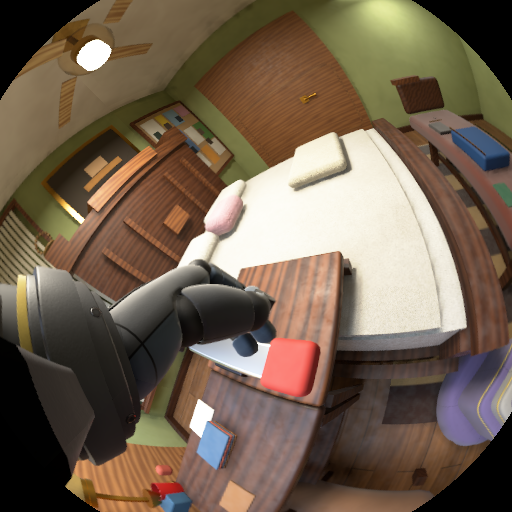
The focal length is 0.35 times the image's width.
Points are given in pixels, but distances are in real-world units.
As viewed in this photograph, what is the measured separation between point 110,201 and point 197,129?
6.680ft

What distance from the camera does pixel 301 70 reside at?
136.9 cm

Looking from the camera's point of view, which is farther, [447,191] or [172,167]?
[172,167]

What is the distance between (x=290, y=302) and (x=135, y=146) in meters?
2.343

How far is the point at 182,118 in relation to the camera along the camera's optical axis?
83.28 inches

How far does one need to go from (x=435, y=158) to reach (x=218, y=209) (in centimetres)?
216.1

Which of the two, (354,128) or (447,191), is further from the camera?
(354,128)

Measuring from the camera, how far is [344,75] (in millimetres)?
1243

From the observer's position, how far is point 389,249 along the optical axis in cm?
50.1

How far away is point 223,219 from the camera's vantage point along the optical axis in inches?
48.88

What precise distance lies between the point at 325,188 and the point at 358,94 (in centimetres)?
210.7

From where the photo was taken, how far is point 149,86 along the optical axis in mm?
1460

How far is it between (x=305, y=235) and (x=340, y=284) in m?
0.403

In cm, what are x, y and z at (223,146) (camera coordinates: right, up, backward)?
(-57.1, 192.3, -273.8)

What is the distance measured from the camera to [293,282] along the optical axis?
1.825ft

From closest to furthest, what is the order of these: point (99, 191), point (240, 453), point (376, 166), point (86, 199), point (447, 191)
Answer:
1. point (240, 453)
2. point (447, 191)
3. point (376, 166)
4. point (99, 191)
5. point (86, 199)

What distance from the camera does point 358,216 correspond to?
26.31 inches

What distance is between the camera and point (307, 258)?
22.65 inches

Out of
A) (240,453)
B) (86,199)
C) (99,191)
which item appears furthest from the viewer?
(86,199)

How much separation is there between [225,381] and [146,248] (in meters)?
1.269

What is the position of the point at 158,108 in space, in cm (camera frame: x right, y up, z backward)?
(-149.9, 226.7, -182.9)

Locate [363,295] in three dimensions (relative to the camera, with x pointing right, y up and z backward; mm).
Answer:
(336, -124, -488)
